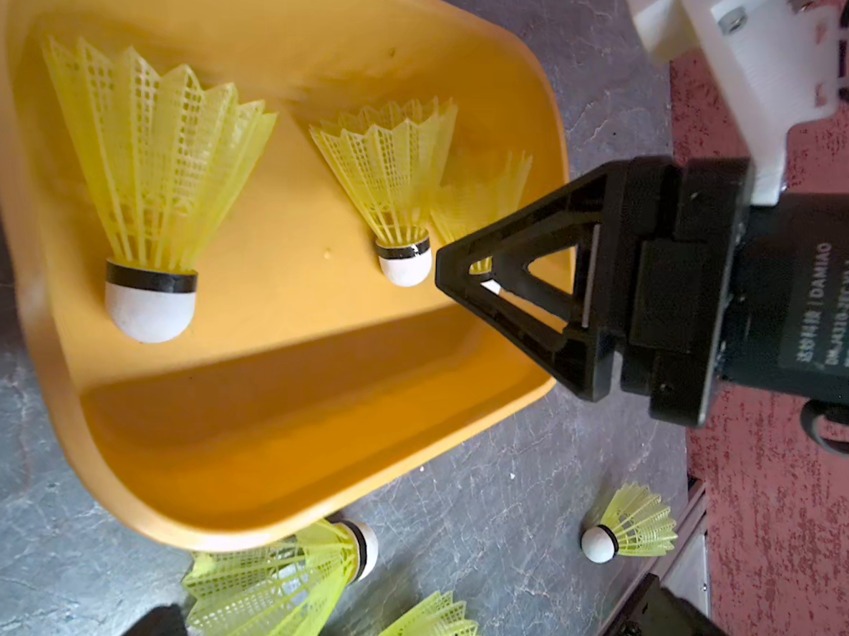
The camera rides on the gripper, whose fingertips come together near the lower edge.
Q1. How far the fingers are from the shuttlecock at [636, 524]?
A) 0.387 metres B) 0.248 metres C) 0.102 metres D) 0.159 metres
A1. A) 0.387 metres

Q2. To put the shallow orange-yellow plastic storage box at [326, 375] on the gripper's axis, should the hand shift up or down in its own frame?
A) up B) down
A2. B) down

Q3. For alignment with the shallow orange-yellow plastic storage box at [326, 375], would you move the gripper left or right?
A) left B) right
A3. A) left

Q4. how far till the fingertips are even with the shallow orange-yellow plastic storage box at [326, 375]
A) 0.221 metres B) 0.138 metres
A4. B) 0.138 metres

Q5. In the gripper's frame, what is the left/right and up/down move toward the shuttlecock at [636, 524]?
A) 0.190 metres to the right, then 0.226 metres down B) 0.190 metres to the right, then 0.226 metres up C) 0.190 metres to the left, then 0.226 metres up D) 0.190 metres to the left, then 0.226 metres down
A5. A) 0.190 metres to the right, then 0.226 metres down

